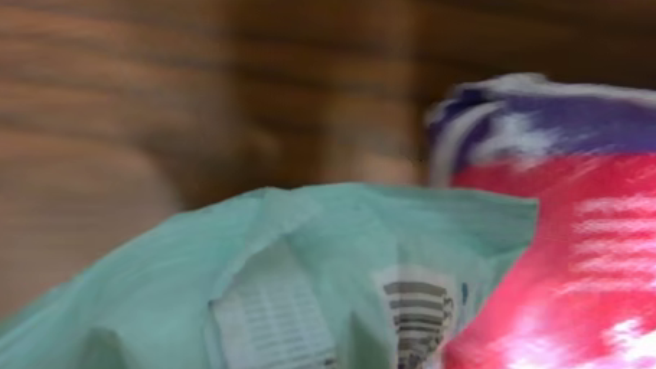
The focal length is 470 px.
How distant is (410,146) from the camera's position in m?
0.145

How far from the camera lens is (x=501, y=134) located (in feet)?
0.313

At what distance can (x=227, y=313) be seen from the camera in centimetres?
6.1

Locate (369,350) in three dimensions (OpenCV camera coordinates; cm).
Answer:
(0.6, 2.3, 6.5)

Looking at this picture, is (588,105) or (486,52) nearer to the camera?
(588,105)

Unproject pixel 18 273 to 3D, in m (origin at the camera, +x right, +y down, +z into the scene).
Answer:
(-0.100, 0.029, 0.144)

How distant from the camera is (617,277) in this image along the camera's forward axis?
99mm

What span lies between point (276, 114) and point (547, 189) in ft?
0.251

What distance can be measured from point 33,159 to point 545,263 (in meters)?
0.140

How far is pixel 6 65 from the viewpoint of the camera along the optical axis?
0.128 m

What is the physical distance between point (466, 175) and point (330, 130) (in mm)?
54

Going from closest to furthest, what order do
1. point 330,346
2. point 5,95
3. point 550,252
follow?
point 330,346, point 550,252, point 5,95

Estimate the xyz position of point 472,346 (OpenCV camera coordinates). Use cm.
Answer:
(3.2, 3.6, 10.8)

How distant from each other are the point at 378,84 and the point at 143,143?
0.072 m

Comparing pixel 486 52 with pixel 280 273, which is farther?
pixel 486 52

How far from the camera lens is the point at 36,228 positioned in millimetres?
141

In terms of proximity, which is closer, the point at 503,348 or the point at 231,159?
the point at 503,348

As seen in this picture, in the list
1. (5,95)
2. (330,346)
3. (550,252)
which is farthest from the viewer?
(5,95)

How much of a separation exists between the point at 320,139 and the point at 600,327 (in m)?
0.084

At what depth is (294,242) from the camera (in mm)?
70

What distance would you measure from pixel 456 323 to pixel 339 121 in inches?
3.12

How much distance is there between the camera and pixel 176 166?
5.52 inches

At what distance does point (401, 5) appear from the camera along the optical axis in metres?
0.134
